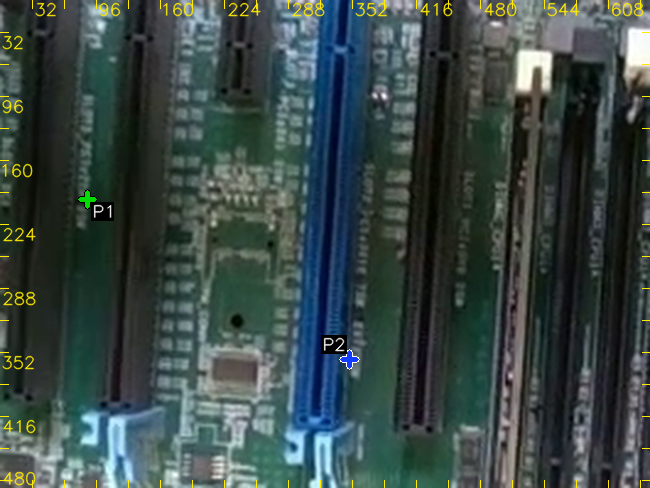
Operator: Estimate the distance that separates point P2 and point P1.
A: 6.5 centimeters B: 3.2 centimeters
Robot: A: 6.5 centimeters
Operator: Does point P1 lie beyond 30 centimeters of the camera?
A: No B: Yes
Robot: A: No
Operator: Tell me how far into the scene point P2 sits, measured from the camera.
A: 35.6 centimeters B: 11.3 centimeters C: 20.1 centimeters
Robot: C: 20.1 centimeters
